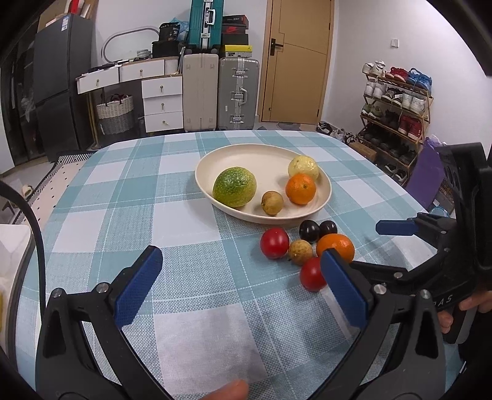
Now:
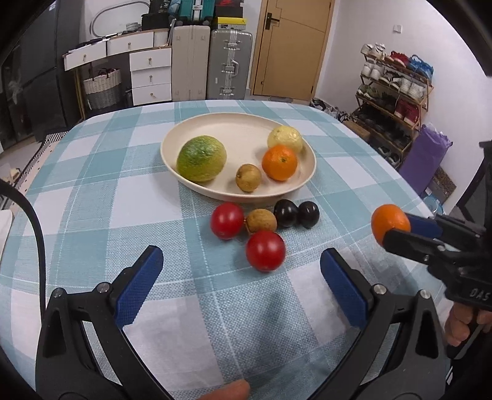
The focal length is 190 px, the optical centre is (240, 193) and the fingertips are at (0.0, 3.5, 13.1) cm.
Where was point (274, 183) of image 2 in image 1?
[296, 207]
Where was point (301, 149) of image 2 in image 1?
[317, 175]
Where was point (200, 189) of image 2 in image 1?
[237, 213]
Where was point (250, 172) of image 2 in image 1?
[271, 198]
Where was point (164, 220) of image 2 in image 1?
[204, 241]
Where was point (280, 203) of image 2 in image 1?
[305, 223]
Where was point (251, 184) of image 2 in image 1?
[275, 208]
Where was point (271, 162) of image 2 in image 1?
[294, 189]
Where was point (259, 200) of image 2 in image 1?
[285, 221]
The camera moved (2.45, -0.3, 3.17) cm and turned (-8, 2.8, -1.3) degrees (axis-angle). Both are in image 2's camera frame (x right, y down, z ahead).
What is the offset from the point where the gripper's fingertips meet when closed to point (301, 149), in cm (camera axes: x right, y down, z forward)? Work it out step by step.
Same point in image 1: (317, 175)
Lens distortion: small
Corrected for the turn = (317, 175) rotated by (8, -2.8, 1.3) degrees = (309, 150)
Disparity in x = 309 - 301 = 8 px, too small to triangulate
Depth by eye: about 24.9 cm
Right of the camera: about 8.4 cm
Down from the camera: about -6.1 cm
From the fingertips = (right, down, depth) - fingertips = (8.4, -6.1, 24.9) - (0.0, 3.5, 13.1) = (8.4, -9.6, 11.8) cm
Between the fingers? no
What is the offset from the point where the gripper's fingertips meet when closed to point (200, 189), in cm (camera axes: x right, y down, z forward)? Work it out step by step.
Same point in image 1: (237, 213)
Lens distortion: small
Corrected for the turn = (237, 213) rotated by (8, -2.8, 1.3) degrees = (228, 186)
Disparity in x = 228 - 200 = 28 px
Pixels from centre = 228 - 240 = -12 px
Depth = (focal length * move right - pixels from centre * move ahead) / disparity = (190 * 2.45 - (-12) * 3.17) / 28 = (465.5 - (-38.04)) / 28 = 503.54 / 28 = 18.0 cm
Right of the camera = (x - centre x) * depth / focal length = (200 - 240) * 18.0 / 190 = -3.8 cm
Down from the camera = (y - centre y) * depth / focal length = (189 - 193) * 18.0 / 190 = -0.4 cm
From the fingertips = (right, down, depth) - fingertips = (-3.8, -0.4, 18.0) - (0.0, 3.5, 13.1) = (-3.8, -3.9, 4.9) cm
Between the fingers? no
